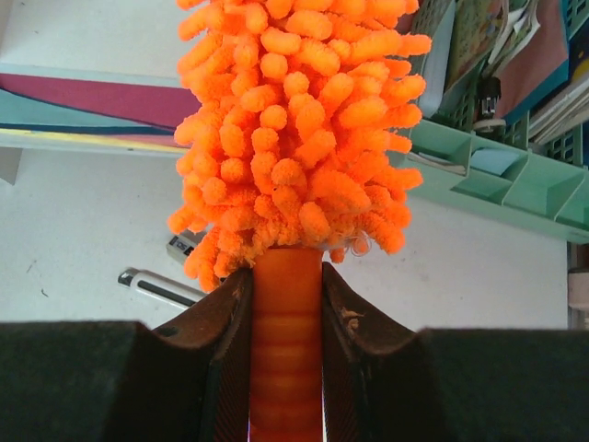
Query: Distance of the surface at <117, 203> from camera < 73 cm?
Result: yes
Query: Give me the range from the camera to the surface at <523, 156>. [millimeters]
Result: 475 mm
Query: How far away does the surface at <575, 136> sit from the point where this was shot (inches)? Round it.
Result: 20 in
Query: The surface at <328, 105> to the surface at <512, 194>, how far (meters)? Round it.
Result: 0.50 m
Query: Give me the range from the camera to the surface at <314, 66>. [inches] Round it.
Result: 5 in
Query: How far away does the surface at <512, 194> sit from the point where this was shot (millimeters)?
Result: 515 mm
